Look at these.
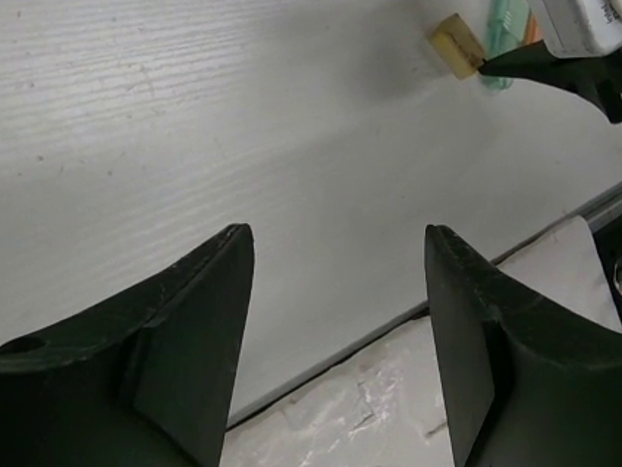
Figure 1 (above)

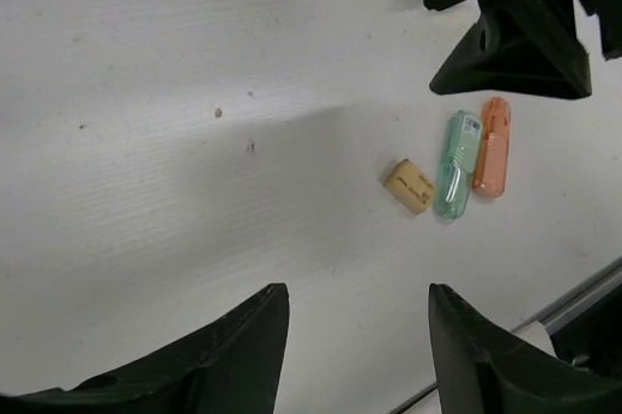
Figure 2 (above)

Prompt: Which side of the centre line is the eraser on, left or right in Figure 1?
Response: right

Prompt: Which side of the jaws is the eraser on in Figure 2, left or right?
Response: right

